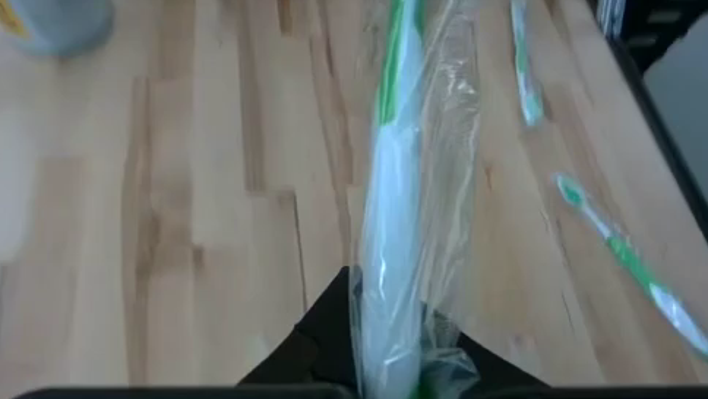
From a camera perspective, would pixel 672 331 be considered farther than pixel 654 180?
No

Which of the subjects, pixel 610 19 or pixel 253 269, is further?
pixel 610 19

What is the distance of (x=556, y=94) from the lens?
503mm

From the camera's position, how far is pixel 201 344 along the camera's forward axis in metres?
0.340

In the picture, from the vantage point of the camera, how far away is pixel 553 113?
491 millimetres

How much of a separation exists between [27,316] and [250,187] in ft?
0.640

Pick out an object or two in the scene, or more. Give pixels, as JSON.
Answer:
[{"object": "loose wrapper", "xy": [448, 130]}]

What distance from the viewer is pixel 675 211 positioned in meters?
0.455

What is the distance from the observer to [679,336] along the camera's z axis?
0.397 m

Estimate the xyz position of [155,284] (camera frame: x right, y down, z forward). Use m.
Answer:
(-0.154, 0.066, 0.355)

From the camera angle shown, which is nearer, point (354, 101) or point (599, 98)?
point (354, 101)

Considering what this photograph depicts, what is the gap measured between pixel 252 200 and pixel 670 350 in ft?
1.176

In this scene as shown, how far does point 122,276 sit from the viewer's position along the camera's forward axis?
35.3cm

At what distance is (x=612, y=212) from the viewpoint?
444 mm

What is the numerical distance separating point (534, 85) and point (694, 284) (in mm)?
230

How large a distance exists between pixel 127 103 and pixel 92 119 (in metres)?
0.034

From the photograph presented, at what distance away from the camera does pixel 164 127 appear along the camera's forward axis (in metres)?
0.419

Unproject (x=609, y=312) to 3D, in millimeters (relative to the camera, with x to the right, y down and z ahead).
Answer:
(207, 92, 399)
